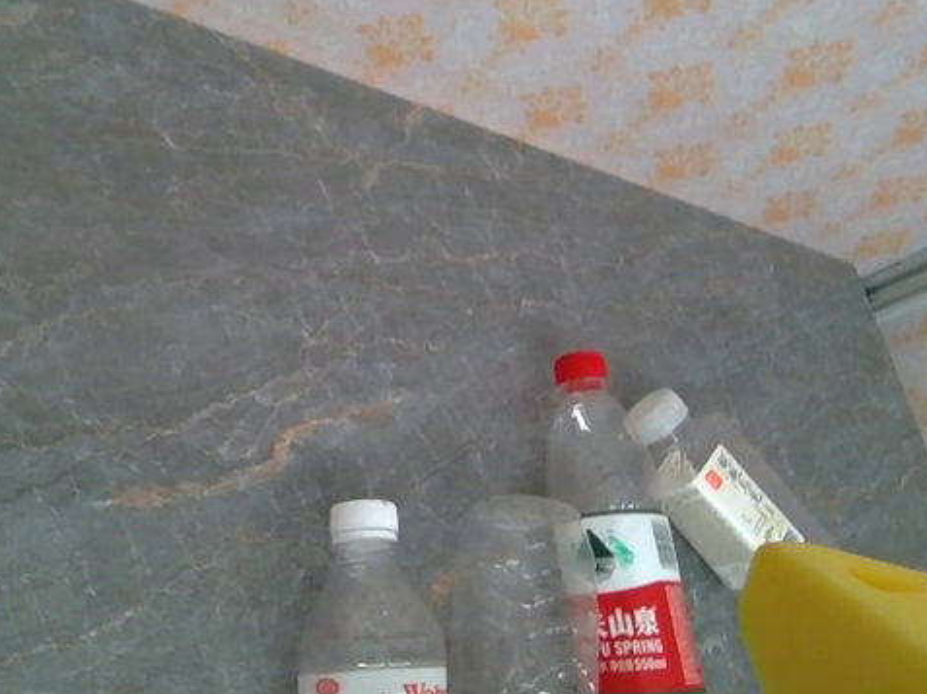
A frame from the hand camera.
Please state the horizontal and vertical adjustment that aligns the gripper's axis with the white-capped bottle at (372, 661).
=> right 0.005 m; down 0.197 m
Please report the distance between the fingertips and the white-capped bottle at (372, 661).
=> 0.244 m
